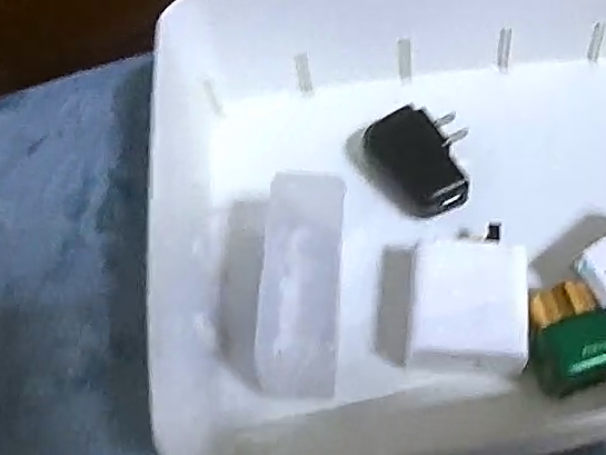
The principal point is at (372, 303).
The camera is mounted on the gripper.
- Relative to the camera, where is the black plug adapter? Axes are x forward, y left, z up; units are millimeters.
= (336, -19, 71)
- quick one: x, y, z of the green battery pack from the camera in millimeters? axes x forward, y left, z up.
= (276, -85, -17)
